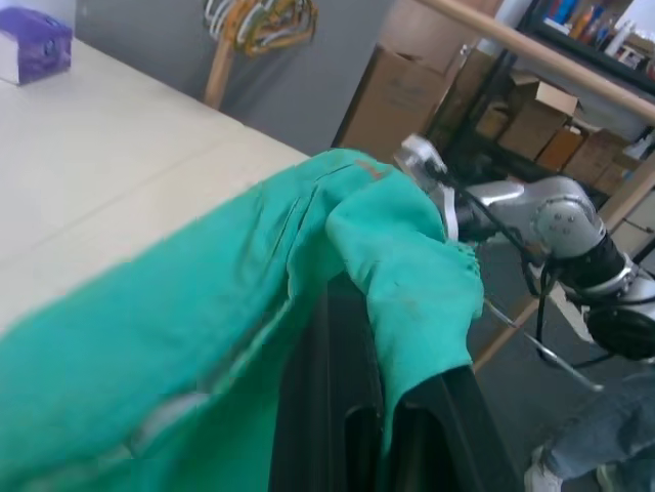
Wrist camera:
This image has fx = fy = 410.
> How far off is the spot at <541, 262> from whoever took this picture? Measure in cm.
35.9cm
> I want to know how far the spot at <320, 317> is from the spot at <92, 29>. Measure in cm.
95.9cm
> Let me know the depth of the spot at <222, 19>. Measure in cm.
58.9cm
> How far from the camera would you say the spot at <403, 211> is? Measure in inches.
4.4in
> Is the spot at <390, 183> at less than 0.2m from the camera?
yes
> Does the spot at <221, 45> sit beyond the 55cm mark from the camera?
yes
